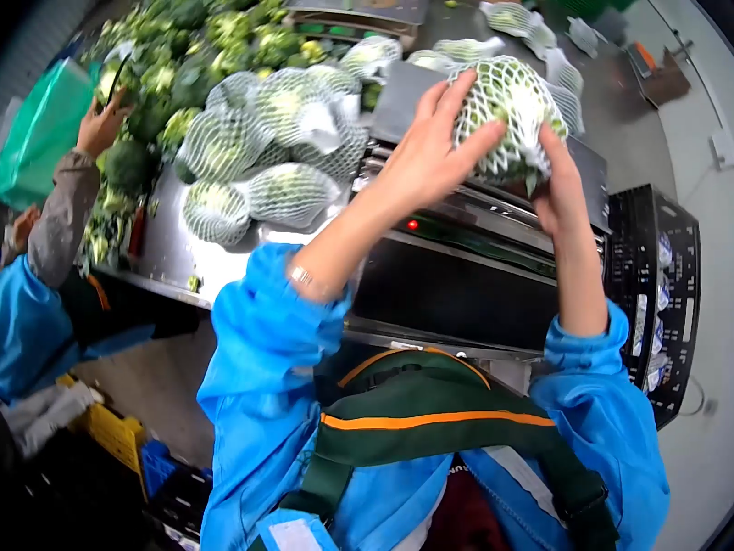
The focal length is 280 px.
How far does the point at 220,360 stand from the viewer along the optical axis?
0.693 ft

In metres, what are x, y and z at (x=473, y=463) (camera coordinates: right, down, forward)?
(0.079, 0.147, 0.171)

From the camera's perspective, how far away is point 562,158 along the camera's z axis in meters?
0.20

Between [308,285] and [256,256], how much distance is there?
0.06m

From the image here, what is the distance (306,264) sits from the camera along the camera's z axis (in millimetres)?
239

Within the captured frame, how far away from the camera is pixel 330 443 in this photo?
0.20 metres

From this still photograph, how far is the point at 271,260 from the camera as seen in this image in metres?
0.25

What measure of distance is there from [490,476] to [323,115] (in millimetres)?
492

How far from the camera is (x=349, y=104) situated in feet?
1.47

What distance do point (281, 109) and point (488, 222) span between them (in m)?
0.43

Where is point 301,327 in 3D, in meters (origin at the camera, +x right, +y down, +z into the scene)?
(-0.050, 0.039, 0.210)

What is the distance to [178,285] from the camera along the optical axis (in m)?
0.51

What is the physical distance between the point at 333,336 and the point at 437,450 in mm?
141

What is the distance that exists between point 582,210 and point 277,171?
0.45 m

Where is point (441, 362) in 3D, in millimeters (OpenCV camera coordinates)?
(120, 142, 434)

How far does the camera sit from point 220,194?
435 mm

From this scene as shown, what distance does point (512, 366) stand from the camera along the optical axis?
114.4 cm
